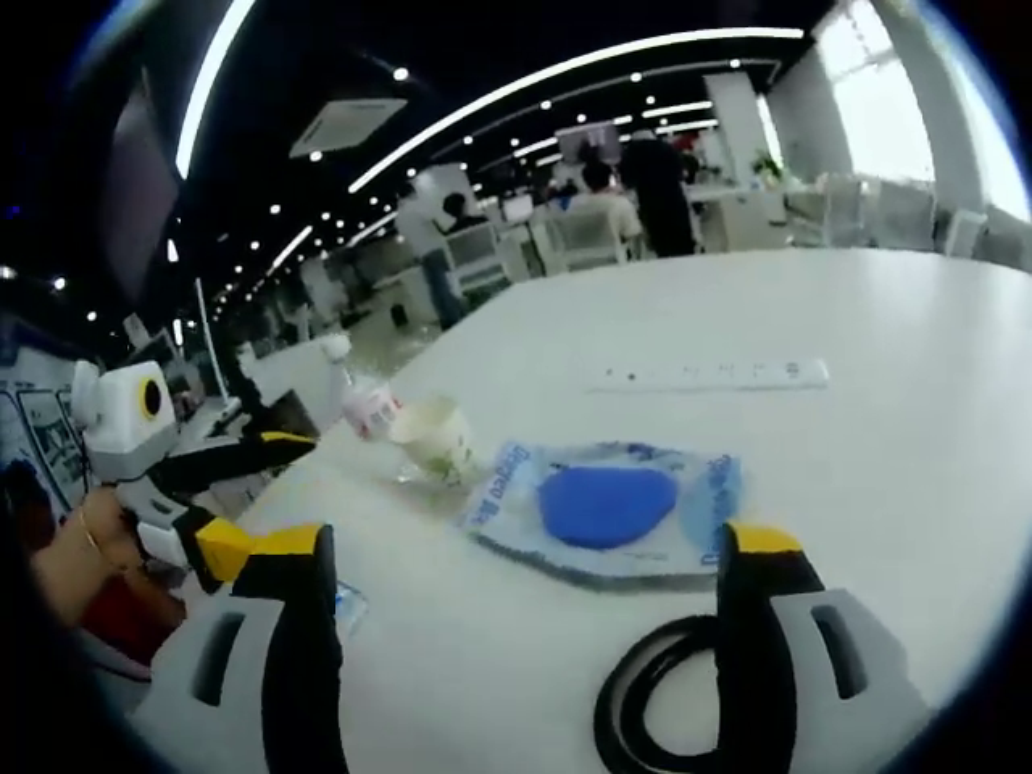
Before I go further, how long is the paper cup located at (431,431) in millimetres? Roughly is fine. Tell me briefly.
The longest side of the paper cup located at (431,431) is approximately 97 mm.
